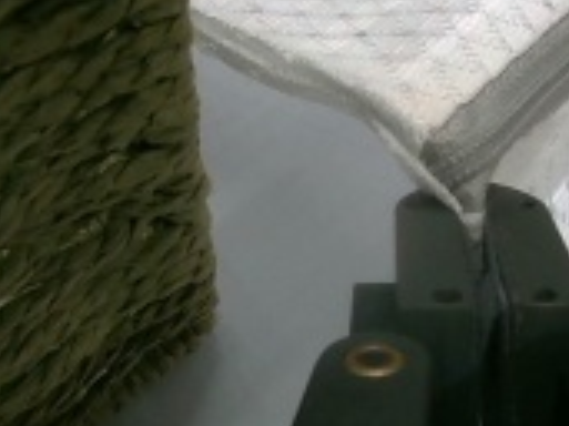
Point (387,344) — depth (mm)? Its depth is about 74 mm.
Point (51,101) — depth (mm)? Its depth is about 72 mm.
Point (184,404) — depth (mm)? Its depth is about 150 mm.
